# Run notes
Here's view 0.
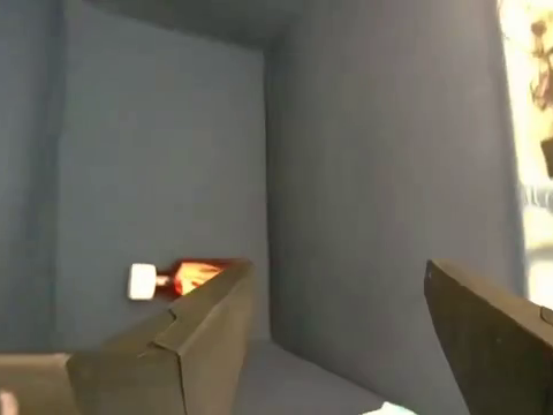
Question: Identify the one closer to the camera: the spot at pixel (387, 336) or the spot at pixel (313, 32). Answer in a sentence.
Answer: Of the spot at pixel (387, 336) and the spot at pixel (313, 32), the lower depth value goes to the spot at pixel (387, 336).

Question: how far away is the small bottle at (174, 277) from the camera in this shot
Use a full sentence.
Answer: The distance between the camera and the small bottle at (174, 277) comes out to 0.355 metres.

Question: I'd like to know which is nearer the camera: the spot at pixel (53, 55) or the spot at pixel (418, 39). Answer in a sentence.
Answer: Out of the spot at pixel (53, 55) and the spot at pixel (418, 39), closest to the camera is the spot at pixel (418, 39).

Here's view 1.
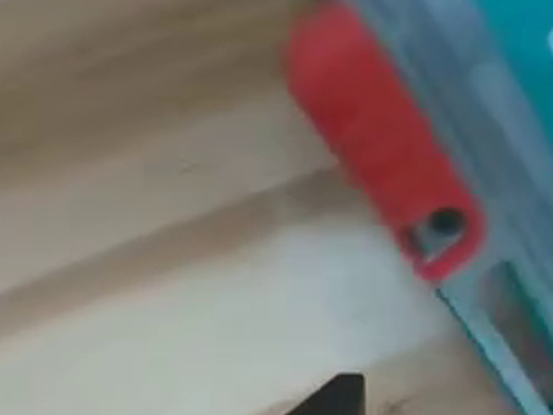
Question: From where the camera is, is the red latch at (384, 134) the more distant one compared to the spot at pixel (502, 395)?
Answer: no

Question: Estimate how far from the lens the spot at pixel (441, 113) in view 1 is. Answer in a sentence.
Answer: The photo places the spot at pixel (441, 113) in view 1 at a depth of 0.102 metres.

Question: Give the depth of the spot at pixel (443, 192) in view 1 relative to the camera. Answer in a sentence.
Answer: Relative to the camera, the spot at pixel (443, 192) in view 1 sits at a depth of 0.108 metres.

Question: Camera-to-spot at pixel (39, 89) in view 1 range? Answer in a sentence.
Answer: Seen from the camera, the spot at pixel (39, 89) in view 1 lies at a depth of 0.132 metres.

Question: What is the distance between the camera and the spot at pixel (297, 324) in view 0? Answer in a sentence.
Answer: The distance between the lens and the spot at pixel (297, 324) in view 0 is 0.360 metres.

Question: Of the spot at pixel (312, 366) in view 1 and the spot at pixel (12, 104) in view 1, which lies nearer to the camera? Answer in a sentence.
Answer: Of the spot at pixel (312, 366) in view 1 and the spot at pixel (12, 104) in view 1, the shallower in depth is the spot at pixel (12, 104) in view 1.

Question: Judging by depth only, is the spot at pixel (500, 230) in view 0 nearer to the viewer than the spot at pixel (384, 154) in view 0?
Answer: yes

